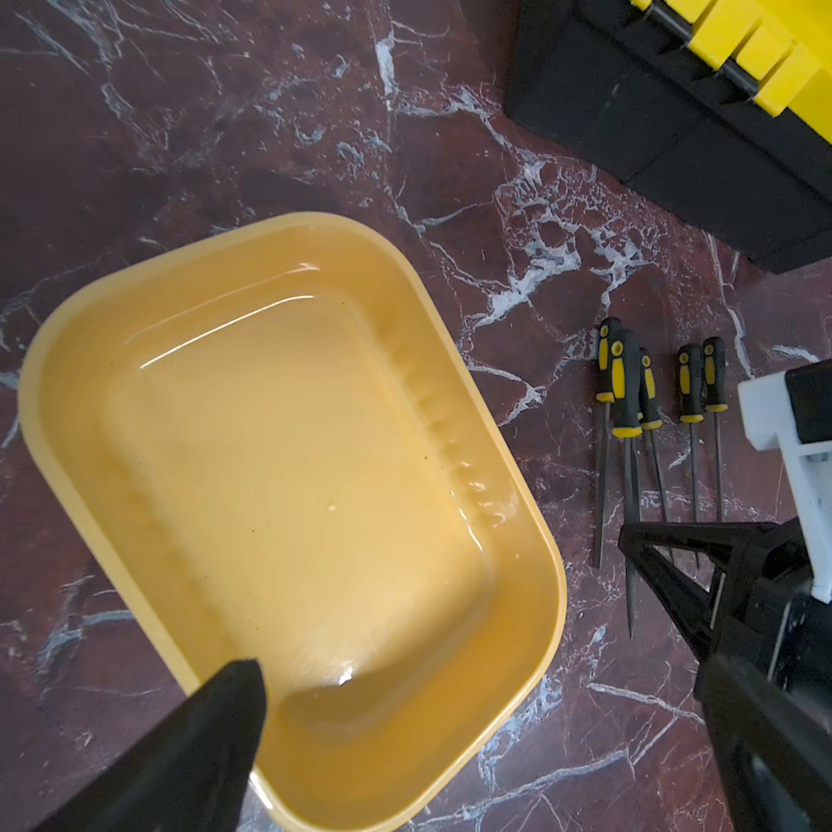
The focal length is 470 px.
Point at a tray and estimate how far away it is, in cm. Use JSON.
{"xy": [264, 440], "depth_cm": 25.0}
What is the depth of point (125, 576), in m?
0.17
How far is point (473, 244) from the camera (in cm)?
32.7
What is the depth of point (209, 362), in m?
0.24
